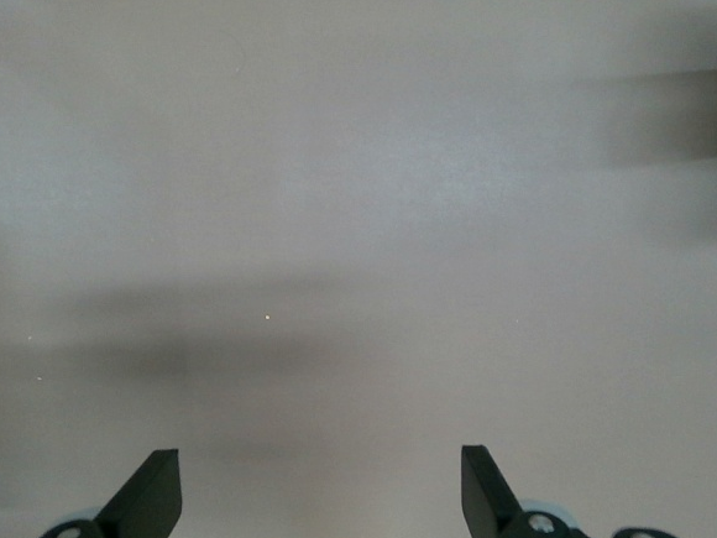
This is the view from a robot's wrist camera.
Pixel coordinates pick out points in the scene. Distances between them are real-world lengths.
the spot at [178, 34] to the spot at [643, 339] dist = 66.6 centimetres
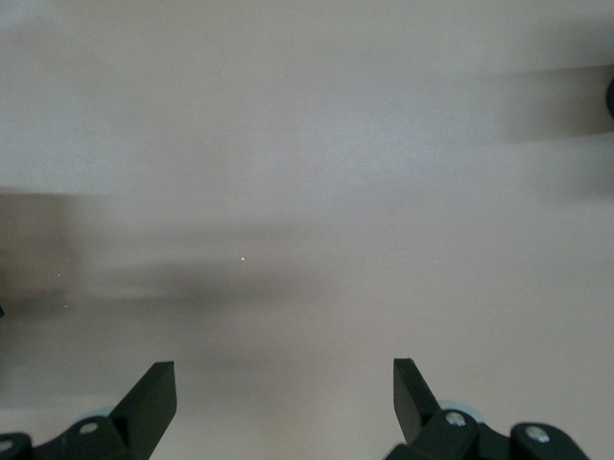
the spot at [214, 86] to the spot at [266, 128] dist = 10.0 centimetres
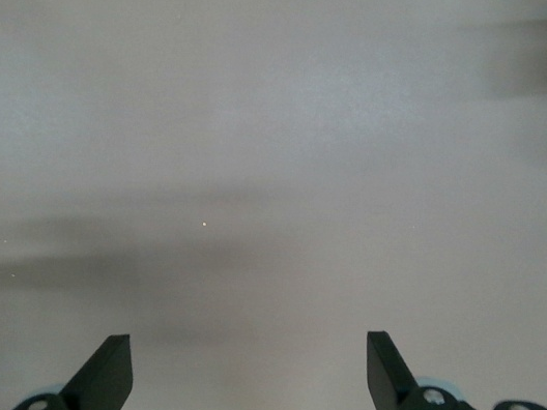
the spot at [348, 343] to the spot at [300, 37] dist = 45.7 centimetres
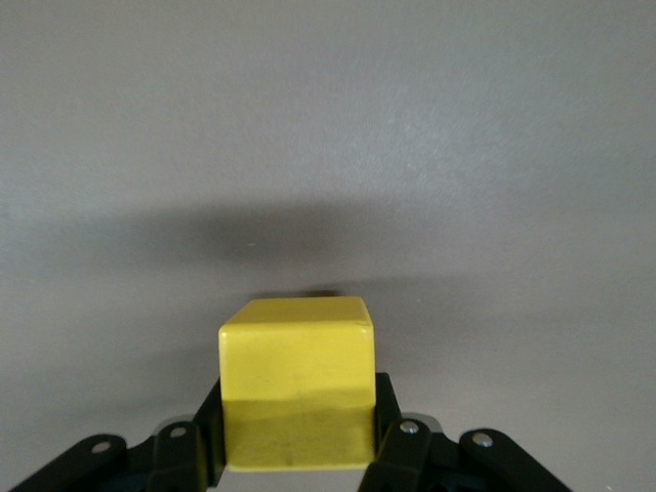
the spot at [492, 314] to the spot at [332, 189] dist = 9.6 centimetres
